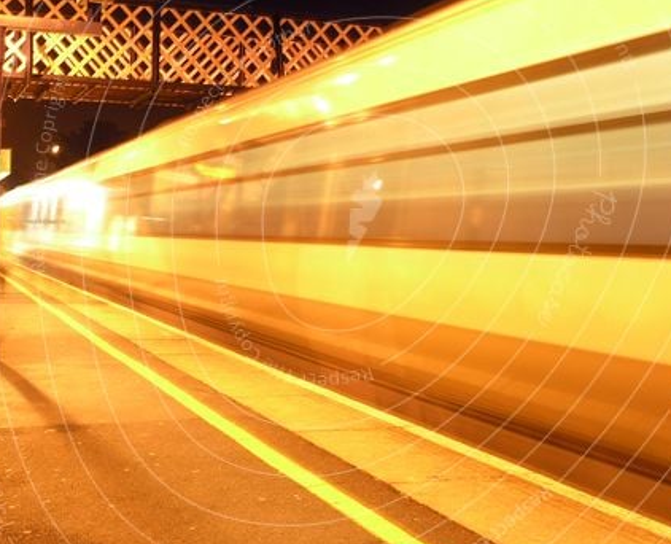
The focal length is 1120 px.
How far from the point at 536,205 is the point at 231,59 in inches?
999

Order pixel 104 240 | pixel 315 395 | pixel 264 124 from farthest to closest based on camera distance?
1. pixel 104 240
2. pixel 264 124
3. pixel 315 395

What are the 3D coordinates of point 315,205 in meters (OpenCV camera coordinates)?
(-0.19, -0.64, 10.79)

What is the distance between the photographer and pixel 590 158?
6.39 metres

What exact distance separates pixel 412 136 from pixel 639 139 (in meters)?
2.96

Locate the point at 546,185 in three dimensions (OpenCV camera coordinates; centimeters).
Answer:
(129, -53, 680)

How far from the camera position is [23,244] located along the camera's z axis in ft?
158

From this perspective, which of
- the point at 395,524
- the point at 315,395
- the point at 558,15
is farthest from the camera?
the point at 315,395

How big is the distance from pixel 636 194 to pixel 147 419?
4.25 metres

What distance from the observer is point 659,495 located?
6062mm

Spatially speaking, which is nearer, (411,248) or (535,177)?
(535,177)

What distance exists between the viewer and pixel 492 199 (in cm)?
740

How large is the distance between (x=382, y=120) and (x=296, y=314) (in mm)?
2710

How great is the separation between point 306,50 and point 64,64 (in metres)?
7.29

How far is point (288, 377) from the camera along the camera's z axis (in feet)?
36.0

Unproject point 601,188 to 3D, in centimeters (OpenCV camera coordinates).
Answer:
(149, -47, 623)

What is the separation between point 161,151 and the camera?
59.6ft

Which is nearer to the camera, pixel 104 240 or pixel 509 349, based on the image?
pixel 509 349

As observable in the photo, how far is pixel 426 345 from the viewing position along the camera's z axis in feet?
27.4

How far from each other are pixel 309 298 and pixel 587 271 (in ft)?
16.1

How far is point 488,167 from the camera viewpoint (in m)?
7.50

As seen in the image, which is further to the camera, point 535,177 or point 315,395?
point 315,395

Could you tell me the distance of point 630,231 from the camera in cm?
592
